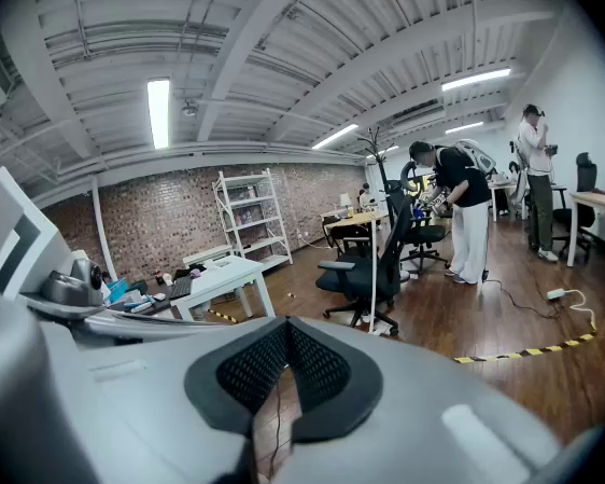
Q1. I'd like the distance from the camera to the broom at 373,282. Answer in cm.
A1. 99 cm

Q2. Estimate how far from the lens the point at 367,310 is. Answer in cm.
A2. 131 cm

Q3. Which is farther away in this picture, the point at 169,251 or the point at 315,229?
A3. The point at 315,229

